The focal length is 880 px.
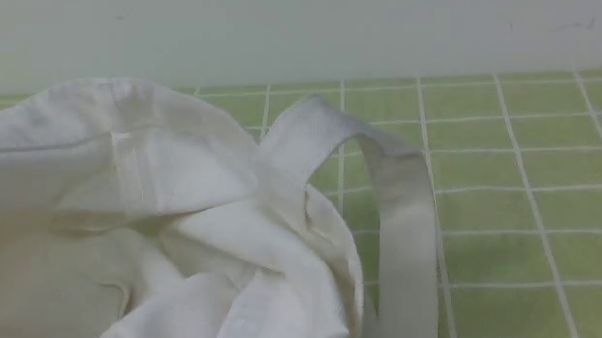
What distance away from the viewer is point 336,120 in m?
0.316

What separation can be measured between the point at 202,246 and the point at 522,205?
188 millimetres

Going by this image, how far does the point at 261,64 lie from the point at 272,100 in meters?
0.032

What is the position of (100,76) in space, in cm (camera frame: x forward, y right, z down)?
(61.9, -14.1, -6.6)

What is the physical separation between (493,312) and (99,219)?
0.587ft

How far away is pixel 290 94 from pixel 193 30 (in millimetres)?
78

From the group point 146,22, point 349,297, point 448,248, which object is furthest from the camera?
point 146,22

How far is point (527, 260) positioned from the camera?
0.429 meters

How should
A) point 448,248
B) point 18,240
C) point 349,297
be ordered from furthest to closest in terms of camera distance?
point 448,248 > point 18,240 > point 349,297

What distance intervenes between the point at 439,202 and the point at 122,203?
183 millimetres

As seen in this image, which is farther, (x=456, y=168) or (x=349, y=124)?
(x=456, y=168)

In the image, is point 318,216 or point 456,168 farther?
point 456,168

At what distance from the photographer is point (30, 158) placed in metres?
0.339

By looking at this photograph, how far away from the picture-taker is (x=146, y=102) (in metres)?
0.358

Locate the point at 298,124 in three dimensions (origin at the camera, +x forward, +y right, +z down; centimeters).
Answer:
(31.5, -0.1, -1.6)

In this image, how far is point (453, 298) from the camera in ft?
1.327

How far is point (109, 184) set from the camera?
1.202 ft

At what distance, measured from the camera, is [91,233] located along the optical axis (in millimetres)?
369

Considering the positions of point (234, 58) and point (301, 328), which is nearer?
point (301, 328)

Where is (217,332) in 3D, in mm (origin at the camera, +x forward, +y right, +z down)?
(324, -31, 61)

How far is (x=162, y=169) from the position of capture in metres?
0.371

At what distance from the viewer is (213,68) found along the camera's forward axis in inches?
24.19

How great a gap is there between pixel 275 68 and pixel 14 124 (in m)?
0.286
